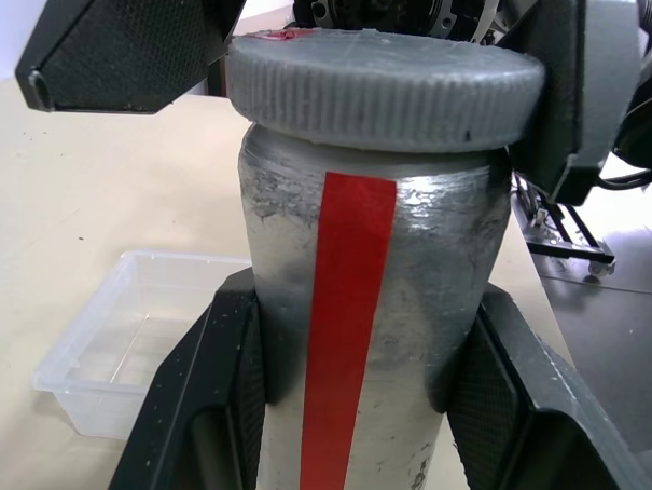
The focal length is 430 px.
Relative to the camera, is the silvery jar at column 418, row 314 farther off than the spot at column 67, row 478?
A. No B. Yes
A
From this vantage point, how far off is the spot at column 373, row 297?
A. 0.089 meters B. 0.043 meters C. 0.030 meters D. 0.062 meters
D
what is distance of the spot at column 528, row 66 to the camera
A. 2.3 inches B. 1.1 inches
A
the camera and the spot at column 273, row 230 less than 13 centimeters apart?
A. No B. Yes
B
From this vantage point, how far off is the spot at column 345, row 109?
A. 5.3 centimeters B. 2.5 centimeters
A
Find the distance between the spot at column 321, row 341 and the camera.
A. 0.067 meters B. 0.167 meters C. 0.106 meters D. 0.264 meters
A
